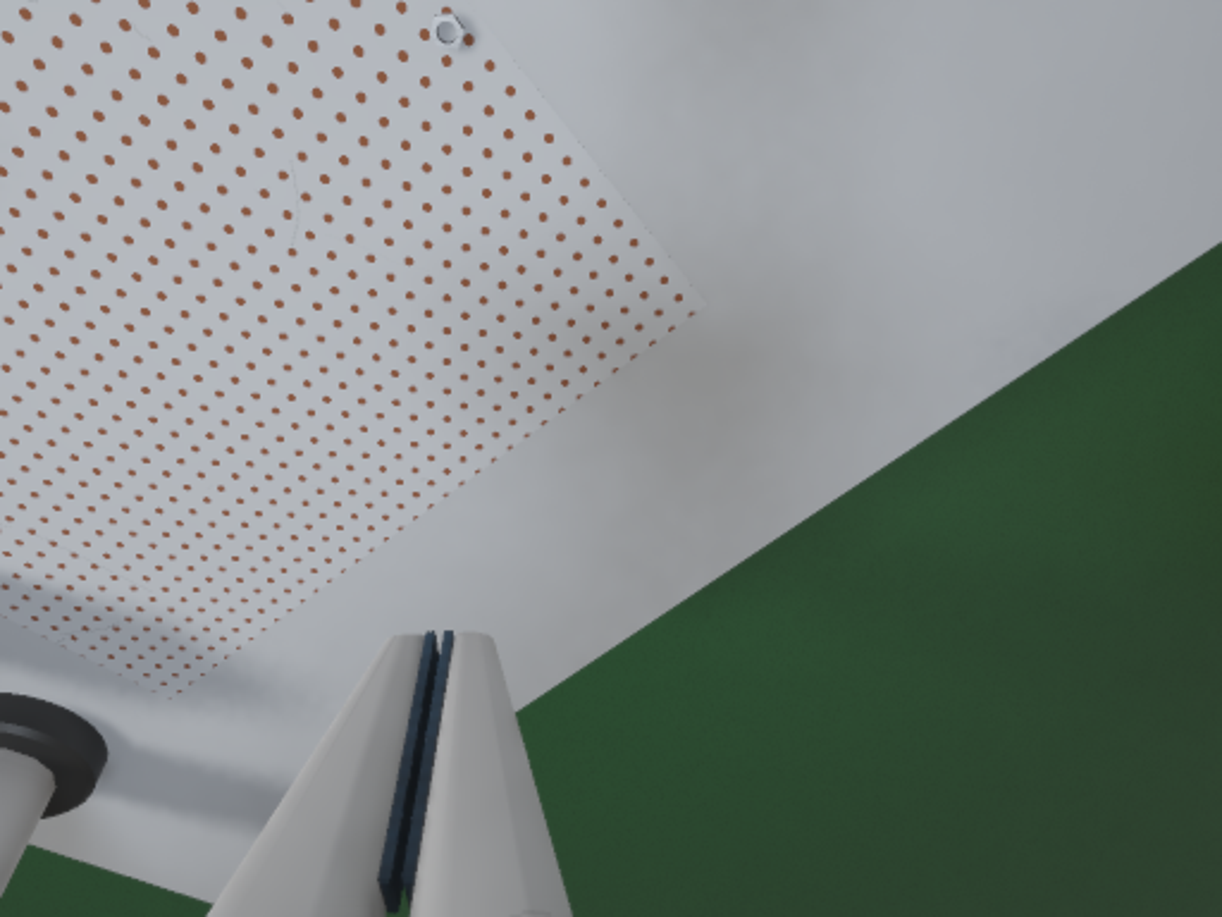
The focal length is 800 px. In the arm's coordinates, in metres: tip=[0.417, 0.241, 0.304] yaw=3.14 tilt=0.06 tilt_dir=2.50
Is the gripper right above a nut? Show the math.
Nut: pixel (459, 29)
Spot straight below the gripper: (487, 178)
Error right in the picture ≈ -0.005 m
Error up in the picture ≈ 0.048 m
Picture right, in the arm's axes = (cos(yaw), sin(yaw)) = (cos(3.14), sin(3.14)) = (-1.000, 0.002)
Picture up, in the arm's axes = (-sin(yaw), cos(yaw)) = (-0.002, -1.000)
Move = error right × picture right + error up × picture up = -0.005 × (-1.000, 0.002) + 0.048 × (-0.002, -1.000) = (0.005, -0.048) m
Target = tip + move = (0.417, 0.241) + (0.005, -0.048) = (0.422, 0.193) m
Distance to move = √(0.005² + (-0.048)²) = 0.048 m
Lined up (within 0.02 m)? 0.048 ≥ 0.02, so no
